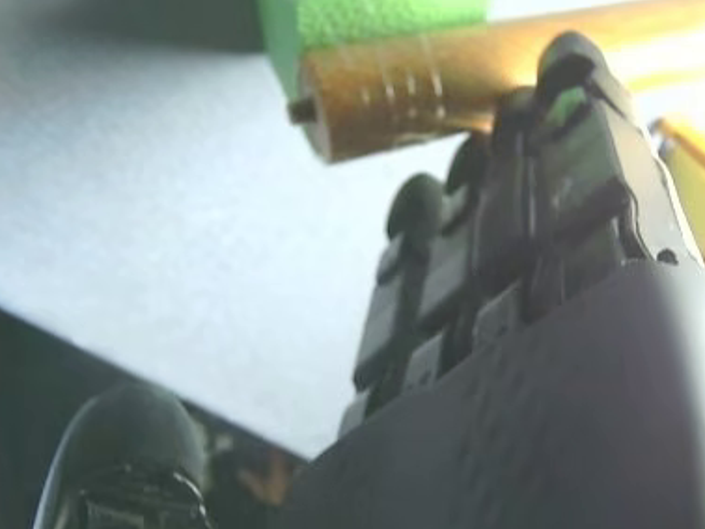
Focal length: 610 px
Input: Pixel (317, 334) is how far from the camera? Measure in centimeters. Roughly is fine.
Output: Maybe 42 centimeters.
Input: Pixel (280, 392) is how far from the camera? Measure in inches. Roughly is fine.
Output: About 18 inches.
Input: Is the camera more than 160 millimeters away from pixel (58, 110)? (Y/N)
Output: Y
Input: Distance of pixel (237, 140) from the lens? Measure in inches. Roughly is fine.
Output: 11 inches, roughly.
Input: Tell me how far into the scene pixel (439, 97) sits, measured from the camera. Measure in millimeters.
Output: Around 169 millimeters.
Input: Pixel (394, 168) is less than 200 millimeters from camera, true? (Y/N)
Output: N
